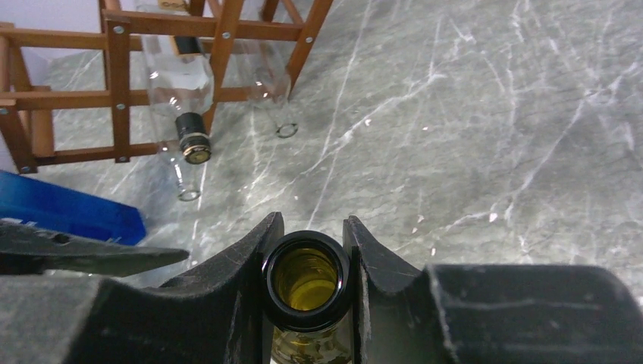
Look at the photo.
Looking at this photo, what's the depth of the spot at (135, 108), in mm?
The estimated depth of the spot at (135, 108) from the camera is 618 mm.
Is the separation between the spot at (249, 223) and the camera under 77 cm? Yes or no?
Yes
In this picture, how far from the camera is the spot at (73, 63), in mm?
Relative to the camera, the spot at (73, 63) sits at a depth of 736 mm.
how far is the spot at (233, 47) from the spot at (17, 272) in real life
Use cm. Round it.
Measured in 3D, the distance from the spot at (17, 272) to the spot at (233, 47) is 31 cm.
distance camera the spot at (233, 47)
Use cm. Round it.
From where the picture was taken, the spot at (233, 47) is about 41 cm away.
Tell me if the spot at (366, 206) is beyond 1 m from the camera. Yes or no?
No
